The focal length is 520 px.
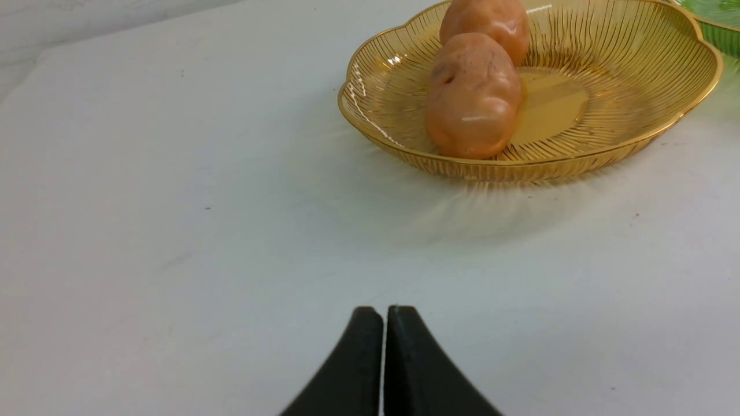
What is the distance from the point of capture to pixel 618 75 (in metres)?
0.381

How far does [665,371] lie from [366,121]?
9.27 inches

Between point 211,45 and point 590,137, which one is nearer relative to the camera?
point 590,137

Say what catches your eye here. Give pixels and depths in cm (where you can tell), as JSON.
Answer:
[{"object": "amber plate", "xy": [636, 51], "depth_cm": 37.5}, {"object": "green plate", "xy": [716, 23]}]

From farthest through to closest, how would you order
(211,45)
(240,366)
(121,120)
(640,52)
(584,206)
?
(211,45), (121,120), (640,52), (584,206), (240,366)

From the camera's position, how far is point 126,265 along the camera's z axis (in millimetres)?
343

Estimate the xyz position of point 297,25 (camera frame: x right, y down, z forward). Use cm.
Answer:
(-8.5, -21.6, 59.6)

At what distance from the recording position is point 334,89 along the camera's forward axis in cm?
47.3

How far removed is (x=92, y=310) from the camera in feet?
1.042

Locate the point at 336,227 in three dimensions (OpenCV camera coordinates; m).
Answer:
(-0.023, 0.008, 0.337)

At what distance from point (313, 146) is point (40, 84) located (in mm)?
386

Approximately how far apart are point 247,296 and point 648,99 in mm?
290

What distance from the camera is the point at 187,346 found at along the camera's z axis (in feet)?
0.936

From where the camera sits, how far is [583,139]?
0.349m

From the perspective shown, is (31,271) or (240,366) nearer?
(240,366)

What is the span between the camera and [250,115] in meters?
0.462

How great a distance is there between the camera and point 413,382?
8.3cm

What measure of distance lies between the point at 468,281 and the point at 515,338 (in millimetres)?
43
